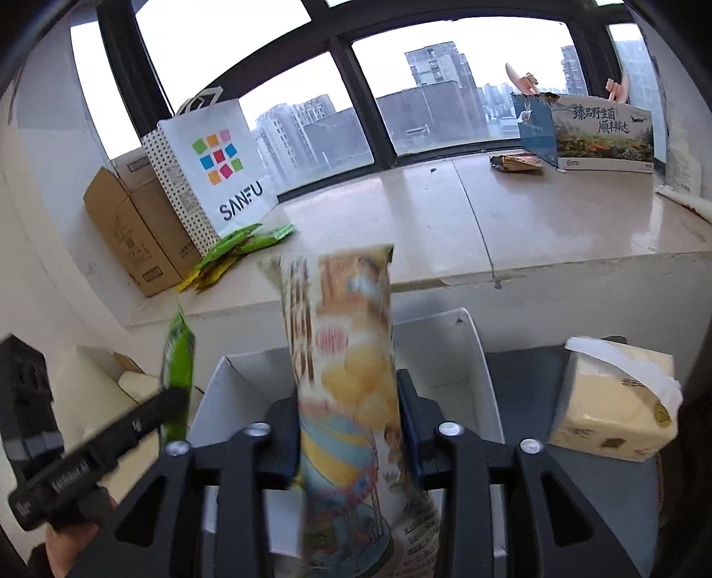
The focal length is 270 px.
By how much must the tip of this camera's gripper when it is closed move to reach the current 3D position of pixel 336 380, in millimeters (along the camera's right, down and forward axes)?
(-6, -11, -36)

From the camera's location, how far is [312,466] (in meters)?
0.077

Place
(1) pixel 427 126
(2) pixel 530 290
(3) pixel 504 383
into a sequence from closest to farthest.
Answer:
1. (2) pixel 530 290
2. (3) pixel 504 383
3. (1) pixel 427 126

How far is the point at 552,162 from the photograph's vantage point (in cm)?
38.3

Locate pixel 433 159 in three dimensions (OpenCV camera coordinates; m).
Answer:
(0.220, -0.398, 0.635)

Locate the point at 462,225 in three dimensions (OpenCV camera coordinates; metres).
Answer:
(0.147, -0.108, 0.330)

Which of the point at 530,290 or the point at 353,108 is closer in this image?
the point at 530,290

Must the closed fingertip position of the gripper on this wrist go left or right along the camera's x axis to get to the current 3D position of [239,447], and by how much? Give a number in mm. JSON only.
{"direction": "left", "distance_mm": 34}

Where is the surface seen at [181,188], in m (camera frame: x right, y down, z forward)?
(-0.420, -0.295, 0.537)

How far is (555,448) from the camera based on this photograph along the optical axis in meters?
0.194

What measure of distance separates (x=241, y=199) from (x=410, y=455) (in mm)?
775

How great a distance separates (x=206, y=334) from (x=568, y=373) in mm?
553

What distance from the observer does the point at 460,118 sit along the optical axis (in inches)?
22.43

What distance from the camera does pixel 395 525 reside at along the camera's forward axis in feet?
0.241

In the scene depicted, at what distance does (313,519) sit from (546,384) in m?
0.304

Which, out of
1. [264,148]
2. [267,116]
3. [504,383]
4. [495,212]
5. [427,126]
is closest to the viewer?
[504,383]

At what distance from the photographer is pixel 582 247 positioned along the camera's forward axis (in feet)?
0.702

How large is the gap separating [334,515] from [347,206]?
1.796 ft

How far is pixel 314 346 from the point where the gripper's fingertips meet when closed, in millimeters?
38

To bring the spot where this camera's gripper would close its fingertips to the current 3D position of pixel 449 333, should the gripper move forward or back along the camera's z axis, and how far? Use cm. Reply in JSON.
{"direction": "forward", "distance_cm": 12.0}

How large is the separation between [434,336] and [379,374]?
0.566 feet

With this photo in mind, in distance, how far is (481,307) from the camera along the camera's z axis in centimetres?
27.4

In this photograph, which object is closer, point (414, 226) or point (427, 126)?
point (414, 226)

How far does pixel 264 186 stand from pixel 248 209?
0.399 ft

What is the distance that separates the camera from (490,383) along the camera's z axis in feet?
0.552

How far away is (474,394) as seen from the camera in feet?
0.822

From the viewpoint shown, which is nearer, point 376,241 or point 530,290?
point 530,290
